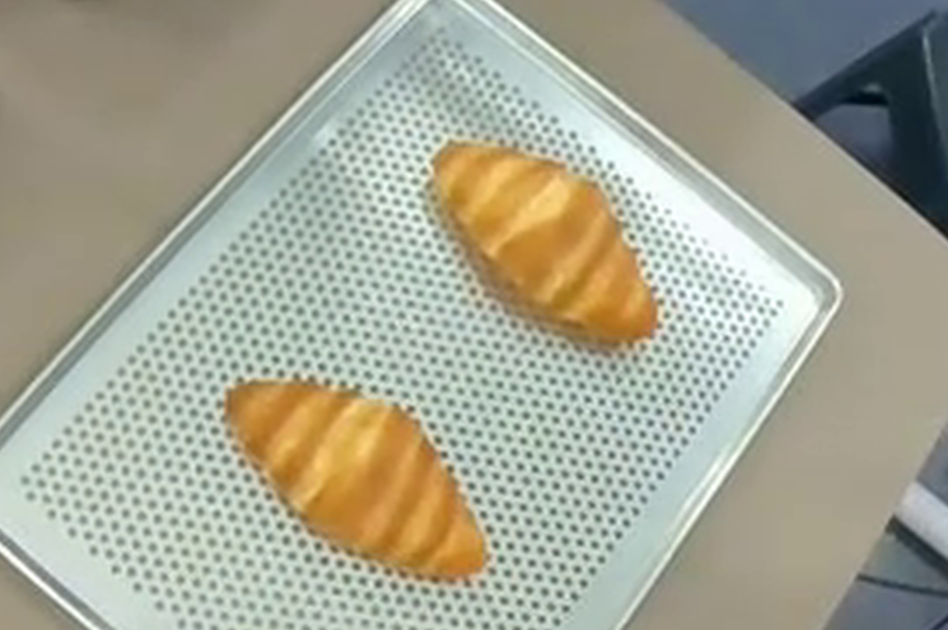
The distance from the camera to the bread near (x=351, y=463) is 0.590 m.
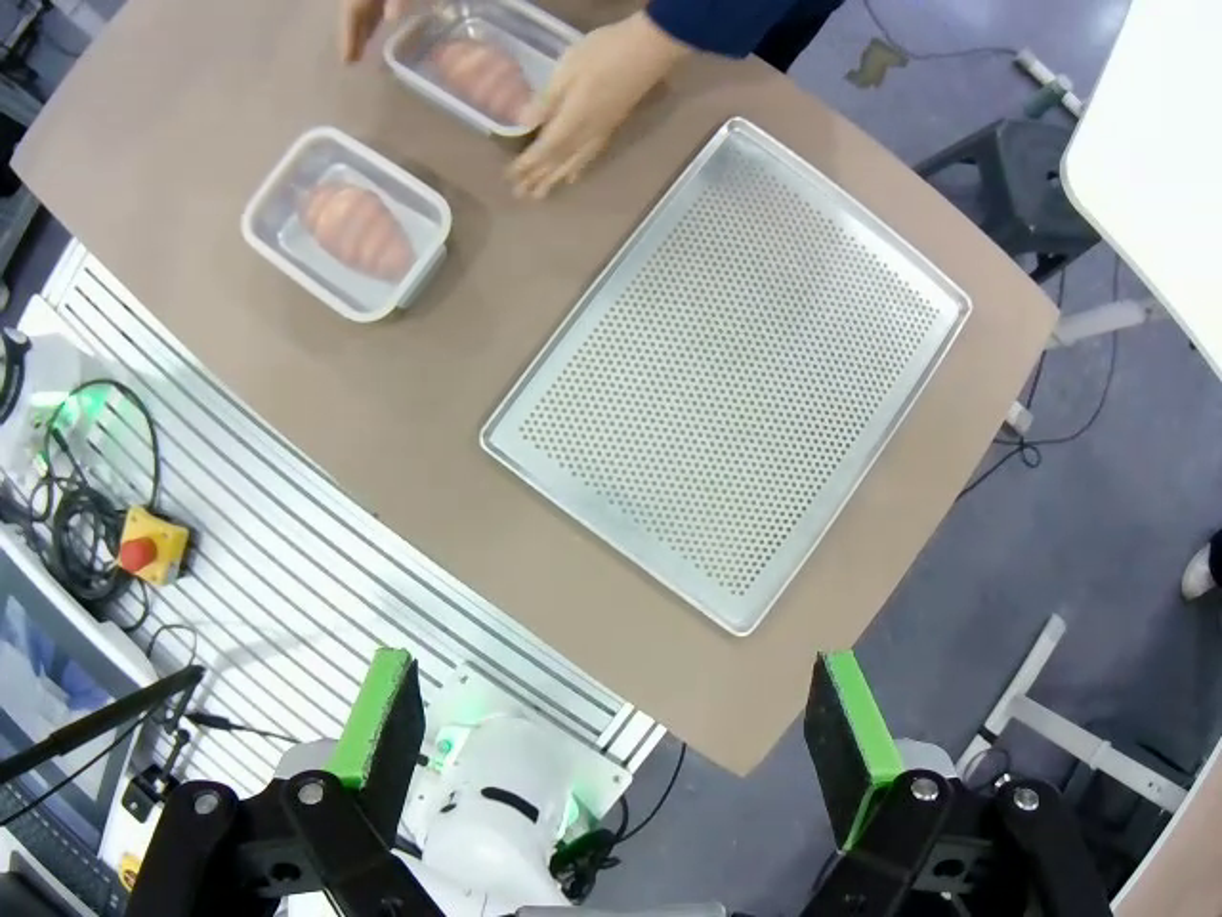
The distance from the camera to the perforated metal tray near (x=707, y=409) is 0.624 m.
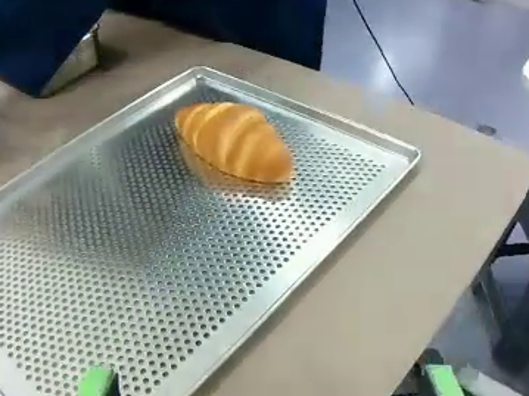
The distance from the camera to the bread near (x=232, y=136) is 0.471 m.
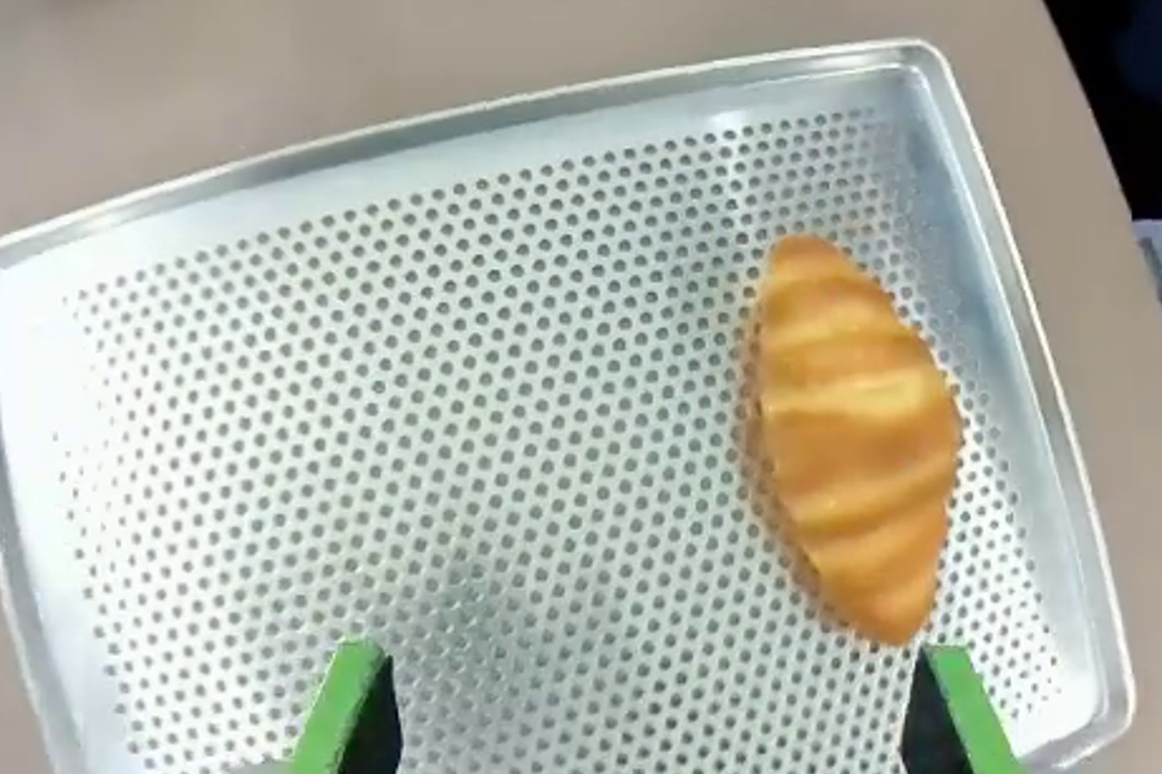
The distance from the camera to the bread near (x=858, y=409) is 0.287 m.
